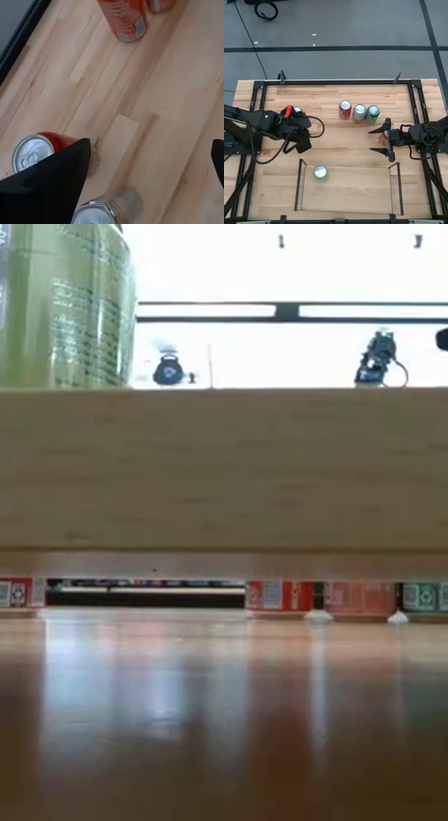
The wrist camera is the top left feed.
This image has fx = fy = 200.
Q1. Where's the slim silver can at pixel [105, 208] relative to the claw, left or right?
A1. Pretty sure it's left.

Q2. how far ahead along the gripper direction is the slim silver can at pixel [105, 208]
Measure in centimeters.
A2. I'd say 4.9 cm.

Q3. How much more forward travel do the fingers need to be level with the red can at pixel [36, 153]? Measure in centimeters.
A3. It's 9.3 cm.

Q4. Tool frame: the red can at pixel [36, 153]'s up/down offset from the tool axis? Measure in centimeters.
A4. Shift 6.0 cm down to line up.

